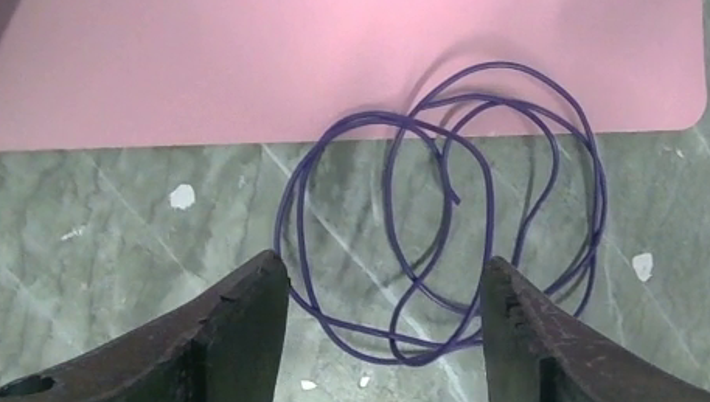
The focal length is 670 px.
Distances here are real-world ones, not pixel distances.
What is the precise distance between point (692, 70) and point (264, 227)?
16.0 cm

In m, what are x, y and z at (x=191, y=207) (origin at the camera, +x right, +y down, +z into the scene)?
(-0.046, 0.002, 0.197)

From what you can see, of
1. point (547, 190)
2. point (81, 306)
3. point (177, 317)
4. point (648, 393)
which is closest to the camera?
point (648, 393)

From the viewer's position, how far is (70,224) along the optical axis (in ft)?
0.622

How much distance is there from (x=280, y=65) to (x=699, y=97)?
0.493 feet

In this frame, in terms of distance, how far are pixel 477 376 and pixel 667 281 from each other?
81 millimetres

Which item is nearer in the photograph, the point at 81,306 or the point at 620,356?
the point at 620,356

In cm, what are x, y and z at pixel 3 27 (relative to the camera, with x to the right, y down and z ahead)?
(-9.1, -4.6, 18.2)

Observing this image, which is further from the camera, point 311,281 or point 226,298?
point 311,281

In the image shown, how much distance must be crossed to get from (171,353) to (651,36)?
20.2 cm

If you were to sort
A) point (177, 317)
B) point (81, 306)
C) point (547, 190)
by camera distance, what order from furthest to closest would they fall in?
point (547, 190)
point (81, 306)
point (177, 317)

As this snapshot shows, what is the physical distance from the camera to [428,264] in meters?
0.211

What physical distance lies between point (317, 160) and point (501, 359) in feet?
0.330

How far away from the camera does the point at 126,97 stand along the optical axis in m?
0.189

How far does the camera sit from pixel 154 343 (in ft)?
0.316

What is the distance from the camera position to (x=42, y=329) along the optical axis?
0.623 feet

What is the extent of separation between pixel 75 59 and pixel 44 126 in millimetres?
20

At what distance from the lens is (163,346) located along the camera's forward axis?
95 mm

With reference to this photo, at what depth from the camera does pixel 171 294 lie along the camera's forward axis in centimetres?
19.7

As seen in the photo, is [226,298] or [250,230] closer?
[226,298]

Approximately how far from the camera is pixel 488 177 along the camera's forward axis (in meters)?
0.215

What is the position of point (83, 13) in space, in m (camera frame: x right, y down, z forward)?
(-0.073, -0.051, 0.186)

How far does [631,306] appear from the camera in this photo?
0.235 metres
